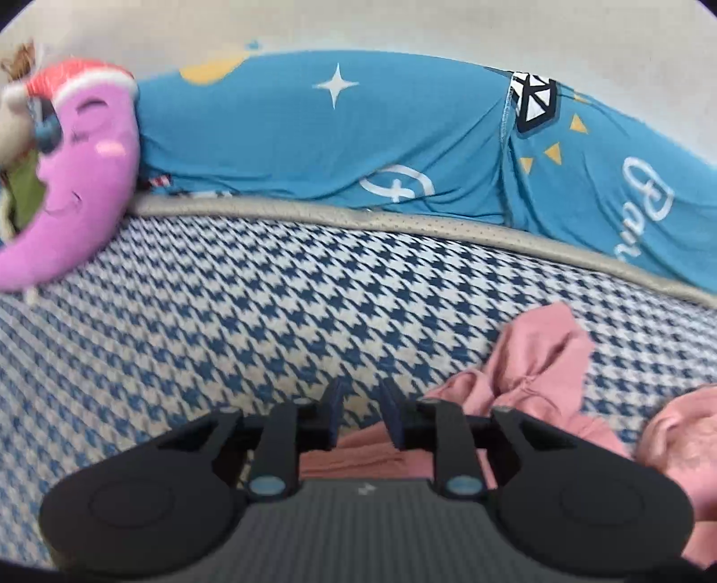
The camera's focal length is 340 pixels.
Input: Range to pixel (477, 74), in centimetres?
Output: 25.2 cm
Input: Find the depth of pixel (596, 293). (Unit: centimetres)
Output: 26.4 cm
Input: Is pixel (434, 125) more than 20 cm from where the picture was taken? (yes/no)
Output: yes
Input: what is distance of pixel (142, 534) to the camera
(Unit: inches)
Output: 1.4 in
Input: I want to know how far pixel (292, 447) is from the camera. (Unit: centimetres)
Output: 7.3 cm
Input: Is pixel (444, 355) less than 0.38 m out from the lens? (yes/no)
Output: yes
